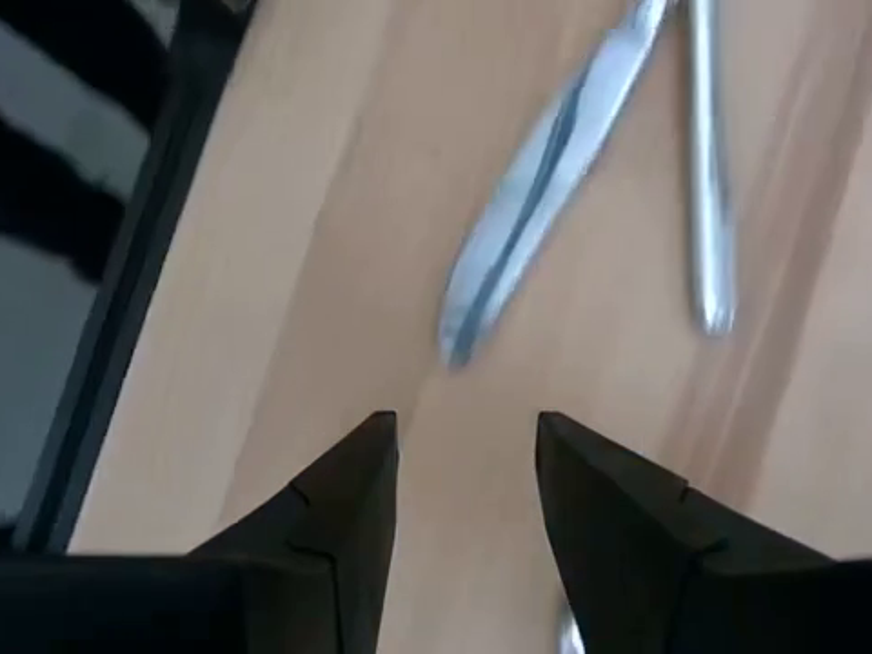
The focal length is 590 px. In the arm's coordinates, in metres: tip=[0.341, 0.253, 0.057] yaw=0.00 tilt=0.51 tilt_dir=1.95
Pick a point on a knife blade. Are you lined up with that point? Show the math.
Knife blade: pixel (554, 157)
Where the gripper would land: (494, 417)
Gap right in the image ≈ 0.018 m
Gap up in the image ≈ 0.073 m
Image right, in the arm's axes = (cos(yaw), sin(yaw)) = (cos(0.00), sin(0.00)) = (1.000, 0.000)
Image up, in the arm's axes = (-sin(yaw), cos(yaw)) = (0.000, 1.000)
Move = gap right · image right + gap up · image up = 0.018 · (1.000, 0.000) + 0.073 · (0.000, 1.000) = (0.018, 0.073) m
New position = tip + move = (0.341, 0.253) + (0.018, 0.073) = (0.359, 0.326) m
Distance to move = √(0.018² + 0.073²) = 0.075 m
Lined up (within 0.02 m)? 0.075 ≥ 0.02, so no
